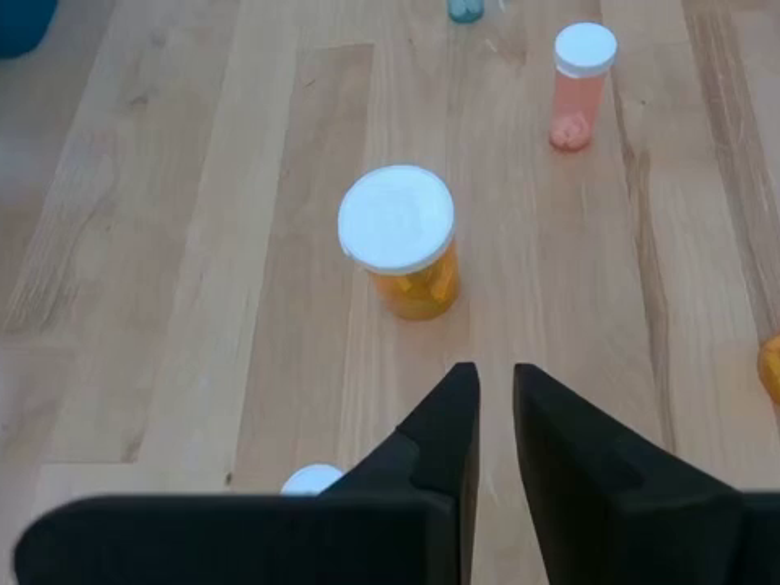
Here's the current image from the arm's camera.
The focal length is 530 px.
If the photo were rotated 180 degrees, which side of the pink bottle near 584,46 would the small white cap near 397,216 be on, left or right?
Right
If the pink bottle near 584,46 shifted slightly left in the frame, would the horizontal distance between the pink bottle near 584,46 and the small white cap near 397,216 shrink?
Yes
